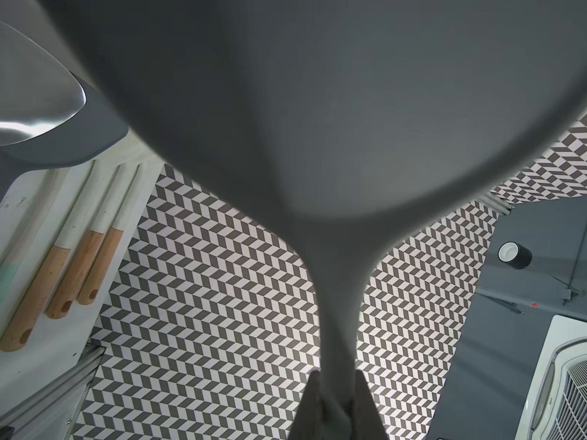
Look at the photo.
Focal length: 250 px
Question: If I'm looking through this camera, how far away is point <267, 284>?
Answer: 64.2 cm.

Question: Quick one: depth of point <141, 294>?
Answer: About 59.4 cm from the camera.

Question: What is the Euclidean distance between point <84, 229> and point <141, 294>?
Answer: Estimated: 25.4 cm.

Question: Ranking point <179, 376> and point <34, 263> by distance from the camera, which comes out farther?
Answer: point <179, 376>

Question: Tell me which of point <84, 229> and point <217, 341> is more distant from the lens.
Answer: Probably point <217, 341>.

